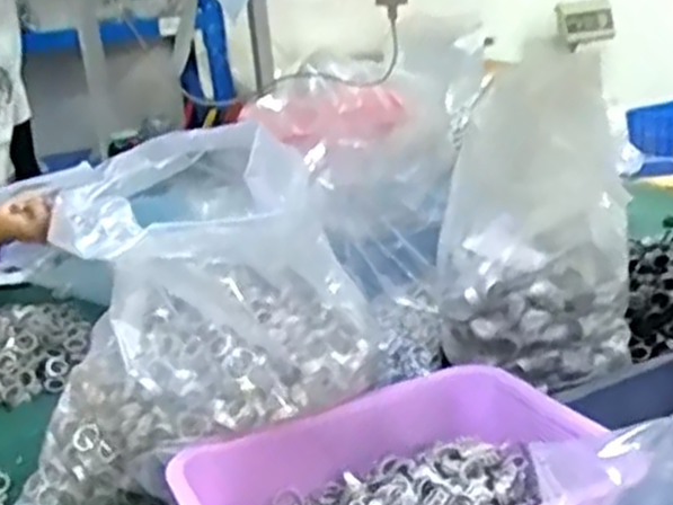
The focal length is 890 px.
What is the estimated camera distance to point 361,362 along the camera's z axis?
718 mm

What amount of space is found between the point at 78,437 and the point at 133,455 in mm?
78

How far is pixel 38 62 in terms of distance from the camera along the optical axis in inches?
82.80

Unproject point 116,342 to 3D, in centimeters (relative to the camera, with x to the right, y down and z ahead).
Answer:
(-18.7, 7.6, 76.0)

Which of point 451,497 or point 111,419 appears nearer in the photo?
point 451,497

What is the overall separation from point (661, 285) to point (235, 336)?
0.516 meters

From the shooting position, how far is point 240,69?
287.0cm

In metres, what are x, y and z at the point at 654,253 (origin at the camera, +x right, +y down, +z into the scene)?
(0.371, 0.001, 1.033)

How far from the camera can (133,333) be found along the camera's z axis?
73.9cm

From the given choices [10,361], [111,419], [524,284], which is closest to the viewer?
[111,419]

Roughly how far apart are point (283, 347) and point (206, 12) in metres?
2.183

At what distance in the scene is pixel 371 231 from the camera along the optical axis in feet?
3.414

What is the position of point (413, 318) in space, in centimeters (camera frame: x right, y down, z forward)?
(8.4, 7.3, 97.8)

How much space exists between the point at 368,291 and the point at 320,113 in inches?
23.81

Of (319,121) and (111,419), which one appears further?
(319,121)

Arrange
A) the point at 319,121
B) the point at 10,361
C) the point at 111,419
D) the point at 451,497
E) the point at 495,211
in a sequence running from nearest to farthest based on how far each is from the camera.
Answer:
1. the point at 451,497
2. the point at 111,419
3. the point at 495,211
4. the point at 10,361
5. the point at 319,121

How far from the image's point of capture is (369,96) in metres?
1.561

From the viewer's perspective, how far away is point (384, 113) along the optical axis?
1.575 m

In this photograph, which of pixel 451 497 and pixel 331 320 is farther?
pixel 331 320

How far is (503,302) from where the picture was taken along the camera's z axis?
78.3 centimetres

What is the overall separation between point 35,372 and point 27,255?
0.400 m

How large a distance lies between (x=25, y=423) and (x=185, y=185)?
29.1cm

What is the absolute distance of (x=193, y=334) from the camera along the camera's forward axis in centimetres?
74.1
